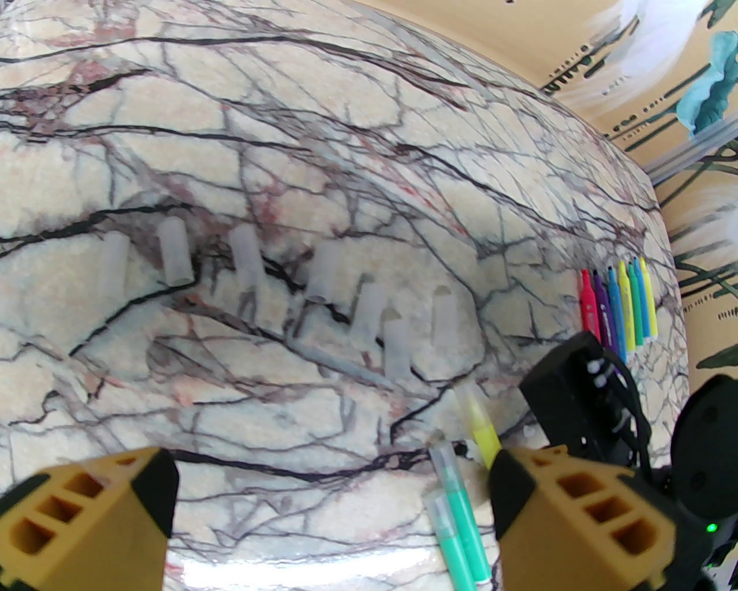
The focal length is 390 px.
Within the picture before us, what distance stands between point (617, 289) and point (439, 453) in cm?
30.8

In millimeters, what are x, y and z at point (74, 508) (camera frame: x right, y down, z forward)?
(-54, 47, 54)

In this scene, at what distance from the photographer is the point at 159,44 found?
0.776ft

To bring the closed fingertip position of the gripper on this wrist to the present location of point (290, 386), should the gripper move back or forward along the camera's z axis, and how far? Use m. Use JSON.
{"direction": "forward", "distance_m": 0.117}

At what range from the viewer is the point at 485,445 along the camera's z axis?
0.758 feet

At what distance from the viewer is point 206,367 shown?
0.637 ft

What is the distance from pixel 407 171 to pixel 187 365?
208 millimetres

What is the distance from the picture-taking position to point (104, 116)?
207 mm

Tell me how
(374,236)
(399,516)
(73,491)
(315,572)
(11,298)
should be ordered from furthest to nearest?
1. (374,236)
2. (399,516)
3. (315,572)
4. (11,298)
5. (73,491)

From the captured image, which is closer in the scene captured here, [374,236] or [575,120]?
[374,236]

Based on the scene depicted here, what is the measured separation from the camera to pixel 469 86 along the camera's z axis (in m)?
0.36

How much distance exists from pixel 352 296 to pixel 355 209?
60 millimetres

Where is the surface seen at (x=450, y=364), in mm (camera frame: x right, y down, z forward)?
(79, 55, 250)

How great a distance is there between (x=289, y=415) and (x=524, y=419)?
19.0 centimetres

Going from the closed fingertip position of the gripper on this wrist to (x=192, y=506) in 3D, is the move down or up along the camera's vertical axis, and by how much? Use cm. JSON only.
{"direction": "down", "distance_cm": 7.3}

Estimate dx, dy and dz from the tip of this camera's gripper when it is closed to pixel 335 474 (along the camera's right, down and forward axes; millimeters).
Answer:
(5, 64, 111)

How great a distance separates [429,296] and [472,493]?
14.7 centimetres

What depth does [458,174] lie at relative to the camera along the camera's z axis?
1.002 feet

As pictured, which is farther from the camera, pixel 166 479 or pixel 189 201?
pixel 189 201

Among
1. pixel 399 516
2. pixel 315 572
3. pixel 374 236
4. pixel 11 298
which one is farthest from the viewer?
pixel 374 236

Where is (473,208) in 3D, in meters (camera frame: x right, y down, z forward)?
(0.115, -0.062, 0.300)

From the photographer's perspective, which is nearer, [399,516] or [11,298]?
[11,298]

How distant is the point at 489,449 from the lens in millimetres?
230

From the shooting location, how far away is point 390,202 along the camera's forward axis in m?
0.27

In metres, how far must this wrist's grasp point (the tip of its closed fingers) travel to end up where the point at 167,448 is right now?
0.12

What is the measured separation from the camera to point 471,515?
0.21m

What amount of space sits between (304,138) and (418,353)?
16.6cm
